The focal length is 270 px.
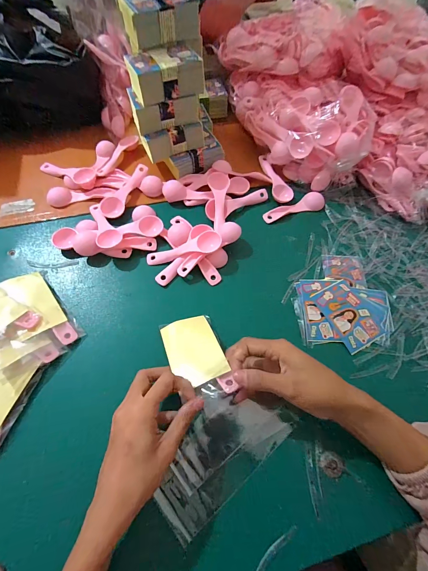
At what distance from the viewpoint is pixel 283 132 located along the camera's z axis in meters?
0.435

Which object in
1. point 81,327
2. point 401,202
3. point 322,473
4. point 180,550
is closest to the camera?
point 180,550

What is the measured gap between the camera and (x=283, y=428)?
30.8 centimetres

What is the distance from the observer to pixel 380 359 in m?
0.347

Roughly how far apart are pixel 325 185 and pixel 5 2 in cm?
63.8

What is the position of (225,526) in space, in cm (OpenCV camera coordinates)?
(1.2, 23.9, 26.5)

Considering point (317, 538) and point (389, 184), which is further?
point (389, 184)

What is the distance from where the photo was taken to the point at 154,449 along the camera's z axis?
8.99 inches

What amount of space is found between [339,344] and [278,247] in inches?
6.55

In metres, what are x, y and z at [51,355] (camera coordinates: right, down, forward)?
(-0.198, 0.086, 0.327)

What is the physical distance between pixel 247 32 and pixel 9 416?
0.662 metres

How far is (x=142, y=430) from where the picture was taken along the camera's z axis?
0.752ft

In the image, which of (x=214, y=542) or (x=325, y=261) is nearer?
(x=214, y=542)

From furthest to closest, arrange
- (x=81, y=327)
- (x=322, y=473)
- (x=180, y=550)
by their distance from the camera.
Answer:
(x=81, y=327), (x=322, y=473), (x=180, y=550)

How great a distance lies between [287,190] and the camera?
0.455 meters

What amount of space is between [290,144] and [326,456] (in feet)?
1.444

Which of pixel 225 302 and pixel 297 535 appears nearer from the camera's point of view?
pixel 297 535

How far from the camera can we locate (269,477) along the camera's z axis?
28.7 centimetres

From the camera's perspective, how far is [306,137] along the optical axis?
421 millimetres

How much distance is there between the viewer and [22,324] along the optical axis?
316 mm

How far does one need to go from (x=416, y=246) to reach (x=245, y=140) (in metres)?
0.350

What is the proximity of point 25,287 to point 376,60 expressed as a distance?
66.2 cm

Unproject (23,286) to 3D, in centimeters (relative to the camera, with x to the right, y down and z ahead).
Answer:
(-29.5, 0.1, 41.4)
